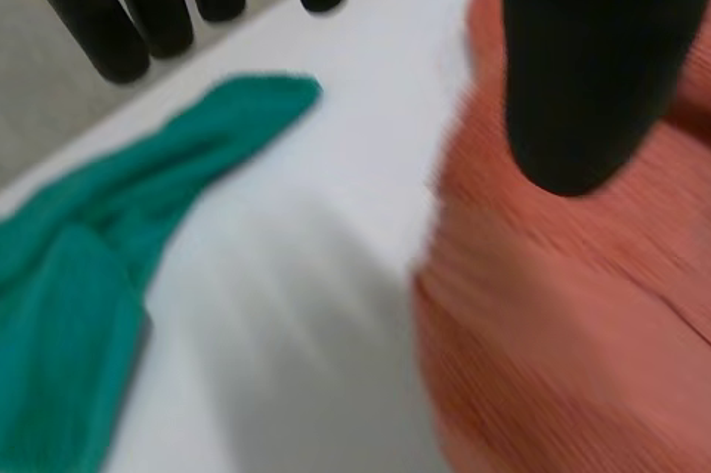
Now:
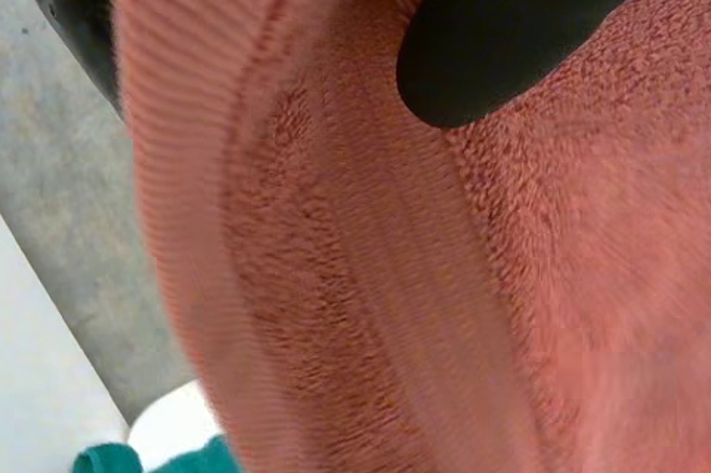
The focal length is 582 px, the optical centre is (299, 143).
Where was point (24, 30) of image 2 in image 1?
out of view
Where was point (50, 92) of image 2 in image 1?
out of view
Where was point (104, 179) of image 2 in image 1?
out of view
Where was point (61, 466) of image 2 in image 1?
out of view
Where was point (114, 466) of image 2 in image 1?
out of view
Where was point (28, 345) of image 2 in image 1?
out of view
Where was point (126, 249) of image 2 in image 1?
out of view
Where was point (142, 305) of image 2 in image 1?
out of view
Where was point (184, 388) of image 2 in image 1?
out of view
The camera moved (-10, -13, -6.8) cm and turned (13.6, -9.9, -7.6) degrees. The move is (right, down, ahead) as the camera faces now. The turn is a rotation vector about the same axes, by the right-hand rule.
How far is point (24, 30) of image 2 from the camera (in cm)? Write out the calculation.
Match in image 1: out of view, so can't triangulate
Depth by eye ≈ 68.5 cm
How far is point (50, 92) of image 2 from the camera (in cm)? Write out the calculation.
Match in image 1: out of view, so can't triangulate
Depth by eye ≈ 69.5 cm
